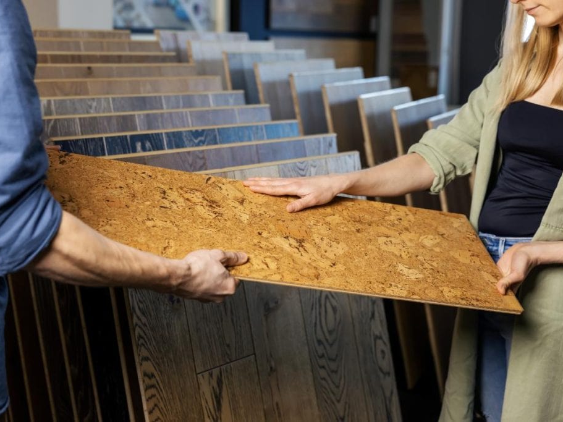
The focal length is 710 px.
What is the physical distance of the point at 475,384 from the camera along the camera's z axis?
1.80 metres

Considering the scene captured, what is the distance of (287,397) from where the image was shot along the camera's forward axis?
1890 mm

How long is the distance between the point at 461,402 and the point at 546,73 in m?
0.83

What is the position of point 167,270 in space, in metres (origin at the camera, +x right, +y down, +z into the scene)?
(-0.19, 0.10, 1.18)

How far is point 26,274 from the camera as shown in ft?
5.86

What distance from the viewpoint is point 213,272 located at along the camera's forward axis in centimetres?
124

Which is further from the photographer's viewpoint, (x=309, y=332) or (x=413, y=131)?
(x=413, y=131)

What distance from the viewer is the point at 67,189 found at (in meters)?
1.25

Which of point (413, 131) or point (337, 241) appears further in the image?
point (413, 131)

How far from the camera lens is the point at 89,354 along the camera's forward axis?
1.70m

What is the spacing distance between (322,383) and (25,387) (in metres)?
0.82

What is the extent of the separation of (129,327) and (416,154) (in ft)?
2.71

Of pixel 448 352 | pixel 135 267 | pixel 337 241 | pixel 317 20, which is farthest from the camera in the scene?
pixel 317 20

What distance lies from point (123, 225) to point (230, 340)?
2.11ft

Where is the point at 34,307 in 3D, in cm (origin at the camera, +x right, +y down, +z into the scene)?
(-64, 25, 181)

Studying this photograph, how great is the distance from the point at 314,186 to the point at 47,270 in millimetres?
696

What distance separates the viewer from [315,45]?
265 inches

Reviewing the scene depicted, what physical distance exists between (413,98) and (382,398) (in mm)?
4630

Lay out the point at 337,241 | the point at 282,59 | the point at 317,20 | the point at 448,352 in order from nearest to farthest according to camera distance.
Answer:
1. the point at 337,241
2. the point at 448,352
3. the point at 282,59
4. the point at 317,20

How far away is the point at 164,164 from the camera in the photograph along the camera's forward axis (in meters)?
1.80

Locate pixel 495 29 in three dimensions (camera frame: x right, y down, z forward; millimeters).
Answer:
(1716, -1454, 5690)

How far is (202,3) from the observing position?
5831 millimetres
